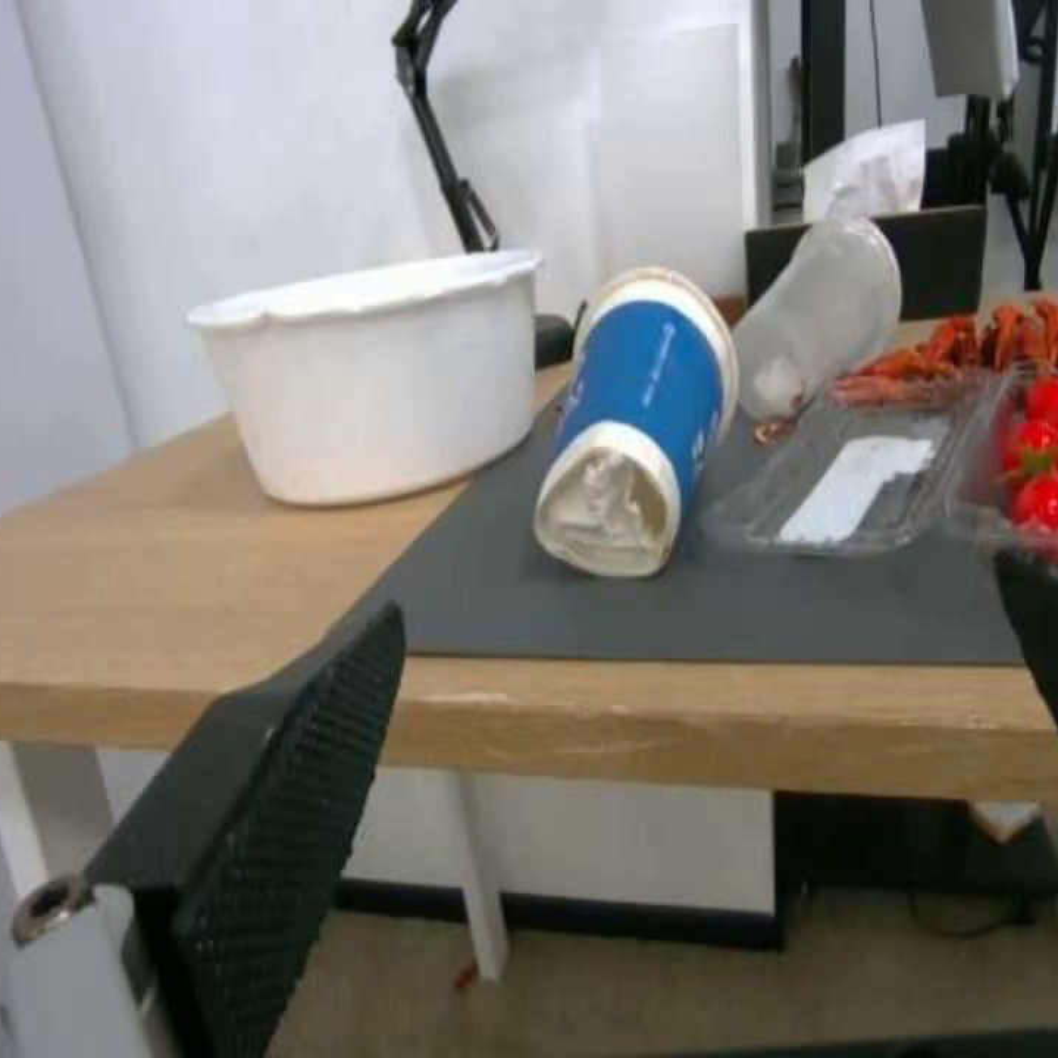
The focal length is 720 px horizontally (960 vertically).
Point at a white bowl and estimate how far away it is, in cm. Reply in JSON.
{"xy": [379, 384], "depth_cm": 41.0}
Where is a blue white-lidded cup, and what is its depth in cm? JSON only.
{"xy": [653, 391], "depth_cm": 32.1}
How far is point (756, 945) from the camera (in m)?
1.134
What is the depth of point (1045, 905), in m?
1.123
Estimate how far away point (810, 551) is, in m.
0.300
